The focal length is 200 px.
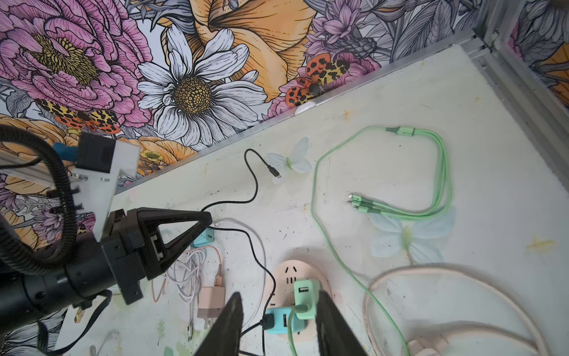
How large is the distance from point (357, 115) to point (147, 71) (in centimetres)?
43.1

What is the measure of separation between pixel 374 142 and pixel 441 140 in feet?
0.300

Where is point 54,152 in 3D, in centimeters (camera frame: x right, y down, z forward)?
(-18.5, -2.8, 16.5)

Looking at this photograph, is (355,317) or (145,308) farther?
(145,308)

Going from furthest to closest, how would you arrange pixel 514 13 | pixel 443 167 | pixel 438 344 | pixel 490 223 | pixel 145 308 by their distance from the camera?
1. pixel 145 308
2. pixel 514 13
3. pixel 443 167
4. pixel 490 223
5. pixel 438 344

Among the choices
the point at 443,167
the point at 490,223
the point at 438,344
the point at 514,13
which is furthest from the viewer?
the point at 514,13

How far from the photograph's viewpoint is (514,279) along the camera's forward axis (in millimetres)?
217

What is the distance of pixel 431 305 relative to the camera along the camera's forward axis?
240 millimetres

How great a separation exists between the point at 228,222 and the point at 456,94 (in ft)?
1.515

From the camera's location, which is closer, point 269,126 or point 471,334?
point 471,334

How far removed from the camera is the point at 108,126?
1.724ft

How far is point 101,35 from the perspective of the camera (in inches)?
13.75

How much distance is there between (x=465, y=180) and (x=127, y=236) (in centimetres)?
40.2

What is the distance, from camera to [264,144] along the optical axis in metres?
0.476

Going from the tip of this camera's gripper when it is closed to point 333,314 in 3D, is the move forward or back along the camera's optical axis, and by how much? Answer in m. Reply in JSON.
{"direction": "back", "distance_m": 0.020}

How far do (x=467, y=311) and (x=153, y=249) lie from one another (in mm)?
346

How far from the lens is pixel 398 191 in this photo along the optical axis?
303 mm

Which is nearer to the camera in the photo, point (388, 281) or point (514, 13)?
point (388, 281)

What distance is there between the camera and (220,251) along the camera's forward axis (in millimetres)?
420

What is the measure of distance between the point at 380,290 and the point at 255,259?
211 millimetres

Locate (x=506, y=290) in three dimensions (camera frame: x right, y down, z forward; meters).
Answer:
(0.249, 0.104, 0.217)

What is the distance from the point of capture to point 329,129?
404 millimetres

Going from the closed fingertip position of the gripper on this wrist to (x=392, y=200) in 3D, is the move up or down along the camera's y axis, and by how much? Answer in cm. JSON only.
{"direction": "up", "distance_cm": 3.3}

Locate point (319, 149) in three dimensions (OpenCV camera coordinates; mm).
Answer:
(81, -71, 396)

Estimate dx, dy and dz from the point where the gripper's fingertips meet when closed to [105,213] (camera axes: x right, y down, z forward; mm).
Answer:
(-160, -29, 90)

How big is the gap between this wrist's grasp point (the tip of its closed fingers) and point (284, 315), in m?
0.176

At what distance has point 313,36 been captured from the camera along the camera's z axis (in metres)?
0.367
